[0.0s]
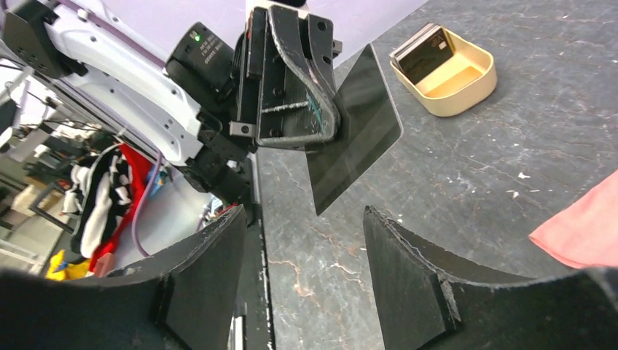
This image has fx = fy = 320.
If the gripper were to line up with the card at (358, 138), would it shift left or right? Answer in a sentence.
Relative to my fingers, the card at (358, 138) is on my right.
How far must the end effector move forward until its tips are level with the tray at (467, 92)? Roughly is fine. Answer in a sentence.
To be level with the tray at (467, 92), the gripper must still advance 11 inches.
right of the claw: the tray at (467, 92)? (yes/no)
yes
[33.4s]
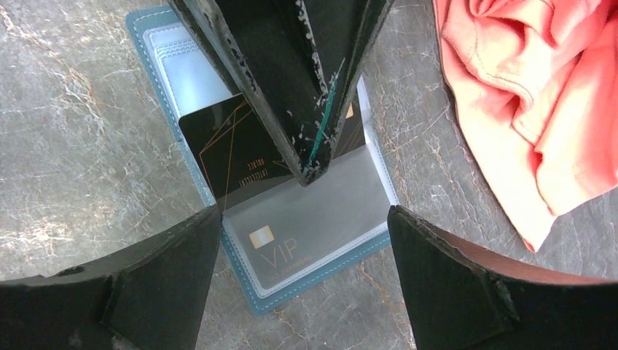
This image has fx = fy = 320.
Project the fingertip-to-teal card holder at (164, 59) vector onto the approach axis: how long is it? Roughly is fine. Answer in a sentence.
The gripper's remaining advance to be level with the teal card holder at (164, 59) is 2 inches.
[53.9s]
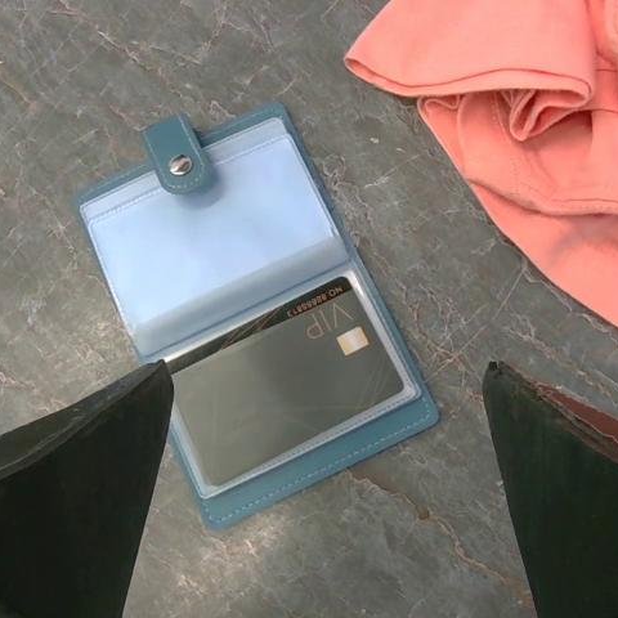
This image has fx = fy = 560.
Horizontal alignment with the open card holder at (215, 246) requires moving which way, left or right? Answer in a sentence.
To reach the open card holder at (215, 246), the hand has to go left.
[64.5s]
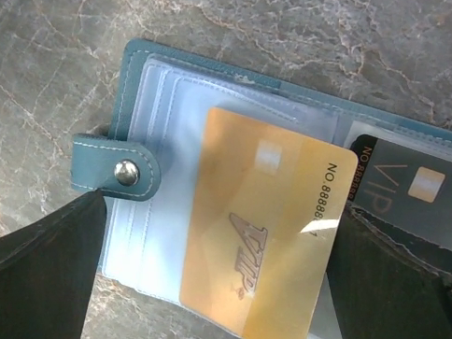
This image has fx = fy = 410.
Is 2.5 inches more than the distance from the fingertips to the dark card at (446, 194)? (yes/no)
no
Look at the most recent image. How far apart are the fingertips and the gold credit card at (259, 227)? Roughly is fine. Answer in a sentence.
The straight-line distance between the gripper tips and the gold credit card at (259, 227) is 1 inch.
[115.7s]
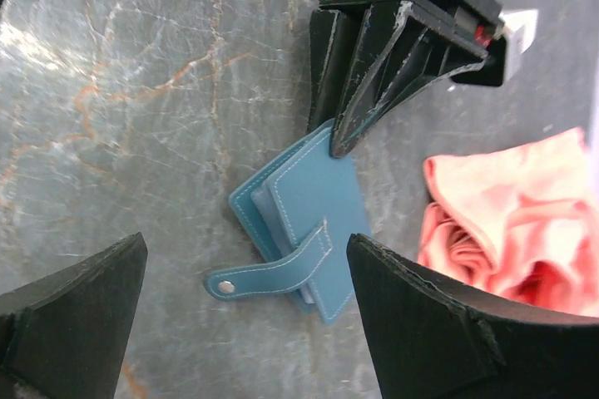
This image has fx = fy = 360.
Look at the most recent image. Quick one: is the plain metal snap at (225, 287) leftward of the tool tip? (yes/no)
yes
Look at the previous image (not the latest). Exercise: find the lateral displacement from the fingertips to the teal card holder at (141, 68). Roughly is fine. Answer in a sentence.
To line the gripper up with the teal card holder at (141, 68), it needs to move 1 inch left.
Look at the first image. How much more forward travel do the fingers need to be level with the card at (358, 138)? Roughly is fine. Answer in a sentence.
In the gripper's forward direction, the gap from the tips to the card at (358, 138) measures 1 inch.
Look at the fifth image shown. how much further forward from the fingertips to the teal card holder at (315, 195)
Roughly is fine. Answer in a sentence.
Looking down the gripper's axis, the fingertips are behind the teal card holder at (315, 195) by 2 inches.
